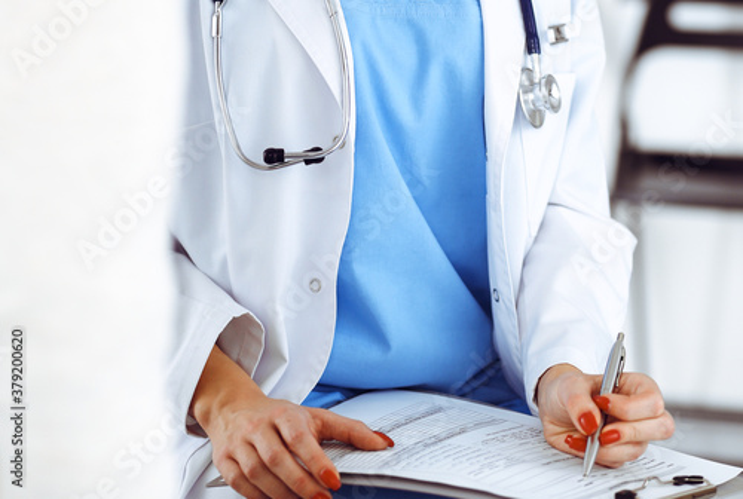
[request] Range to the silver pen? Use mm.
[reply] 1070
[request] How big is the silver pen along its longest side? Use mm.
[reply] 132
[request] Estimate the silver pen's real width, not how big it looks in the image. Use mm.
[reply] 12
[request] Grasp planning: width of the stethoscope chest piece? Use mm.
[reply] 41
